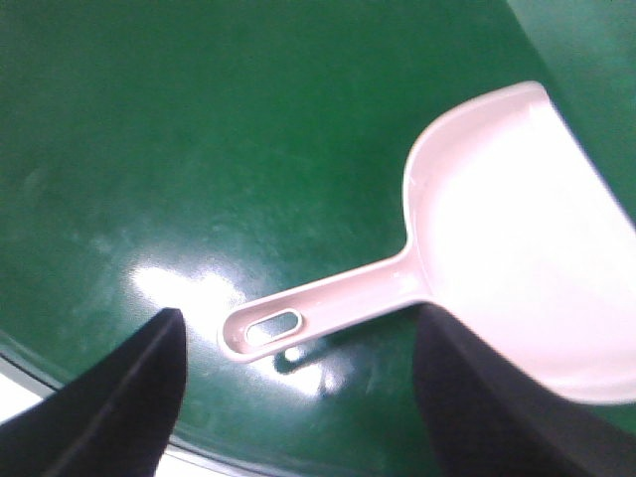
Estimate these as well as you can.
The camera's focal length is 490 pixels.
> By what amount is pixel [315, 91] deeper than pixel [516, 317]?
9.0 cm
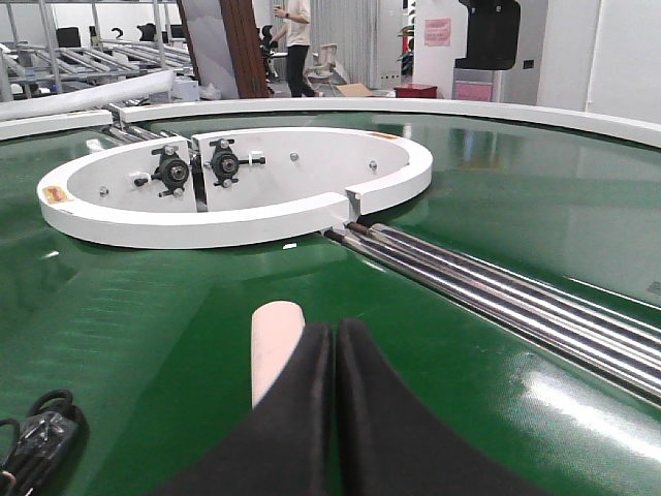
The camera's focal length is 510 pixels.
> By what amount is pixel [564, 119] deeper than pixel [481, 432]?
95.3 cm
